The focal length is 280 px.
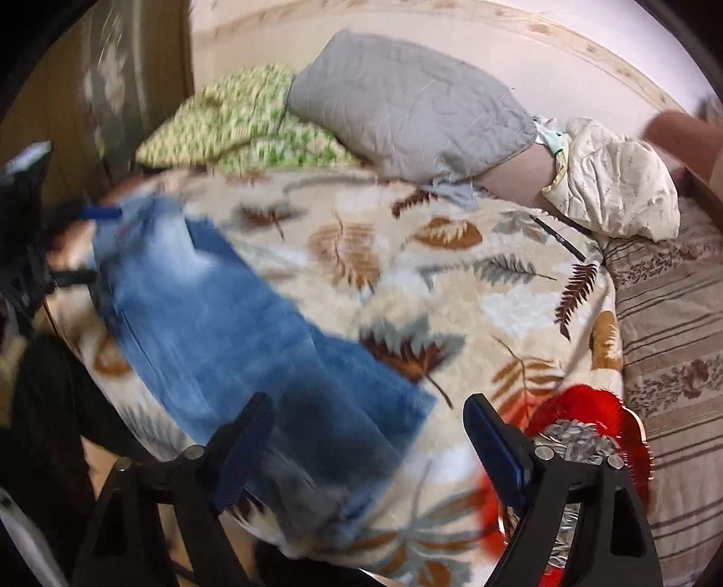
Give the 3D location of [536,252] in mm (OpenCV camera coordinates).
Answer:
(302, -117, 416)

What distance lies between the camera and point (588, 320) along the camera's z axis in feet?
1.07

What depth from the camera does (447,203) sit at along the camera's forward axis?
1.588ft

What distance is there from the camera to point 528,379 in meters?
0.26

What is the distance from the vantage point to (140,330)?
24.5cm

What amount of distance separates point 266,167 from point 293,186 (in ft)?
0.44

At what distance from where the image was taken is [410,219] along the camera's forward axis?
0.45 m

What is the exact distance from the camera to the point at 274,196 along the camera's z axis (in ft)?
1.55

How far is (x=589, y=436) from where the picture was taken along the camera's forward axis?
0.20 meters

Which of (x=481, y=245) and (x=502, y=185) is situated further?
(x=502, y=185)

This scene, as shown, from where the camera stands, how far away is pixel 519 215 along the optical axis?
49.6 cm

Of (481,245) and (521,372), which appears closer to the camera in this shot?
(521,372)

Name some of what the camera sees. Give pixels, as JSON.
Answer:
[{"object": "red dish", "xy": [628, 425]}]

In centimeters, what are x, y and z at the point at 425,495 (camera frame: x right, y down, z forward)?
(5.0, 14.7, 19.4)

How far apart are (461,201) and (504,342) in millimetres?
322

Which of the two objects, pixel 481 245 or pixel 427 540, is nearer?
pixel 427 540

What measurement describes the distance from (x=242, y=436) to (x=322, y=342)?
0.513ft

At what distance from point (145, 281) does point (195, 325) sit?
11.9 cm
